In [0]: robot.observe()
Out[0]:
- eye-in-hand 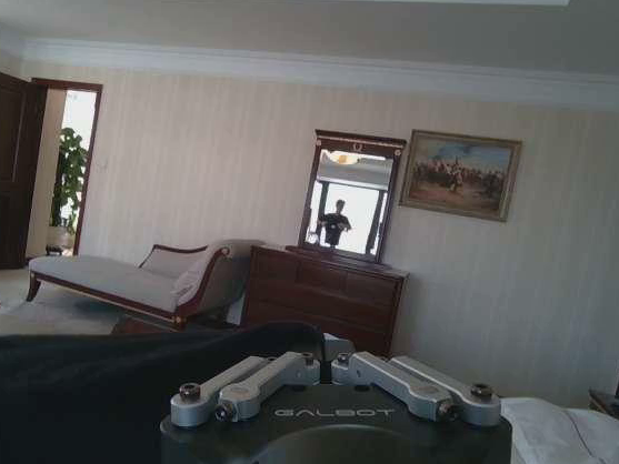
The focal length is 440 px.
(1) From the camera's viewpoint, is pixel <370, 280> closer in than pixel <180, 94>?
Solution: yes
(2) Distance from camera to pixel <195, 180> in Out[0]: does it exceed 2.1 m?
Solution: yes
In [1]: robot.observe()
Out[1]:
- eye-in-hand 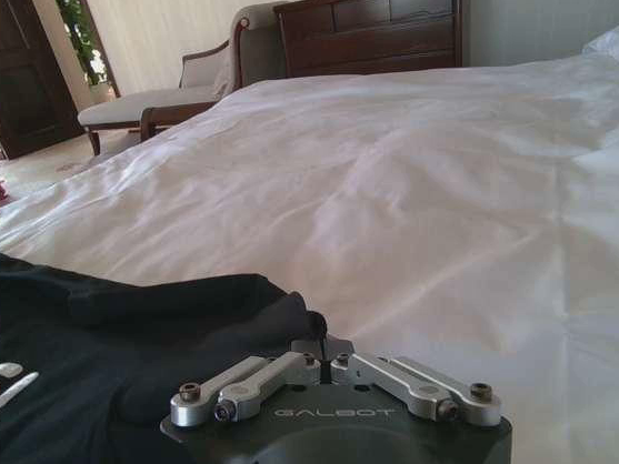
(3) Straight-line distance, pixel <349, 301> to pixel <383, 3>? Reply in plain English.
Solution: About 2.61 m.
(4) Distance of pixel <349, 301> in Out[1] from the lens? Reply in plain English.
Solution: 0.38 m or so.
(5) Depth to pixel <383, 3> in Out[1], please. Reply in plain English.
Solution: Around 2.56 m.
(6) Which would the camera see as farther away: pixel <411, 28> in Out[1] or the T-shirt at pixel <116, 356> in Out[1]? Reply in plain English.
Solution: Pixel <411, 28> in Out[1] is further away.
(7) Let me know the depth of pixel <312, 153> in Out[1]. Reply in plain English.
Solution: Maybe 0.73 m.
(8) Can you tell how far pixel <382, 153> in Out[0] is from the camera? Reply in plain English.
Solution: Around 3.43 m.
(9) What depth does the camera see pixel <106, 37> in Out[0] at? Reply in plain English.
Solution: The camera is 4.00 m from pixel <106, 37> in Out[0].
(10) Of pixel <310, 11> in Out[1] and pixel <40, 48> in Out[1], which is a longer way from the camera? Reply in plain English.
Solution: Pixel <40, 48> in Out[1].
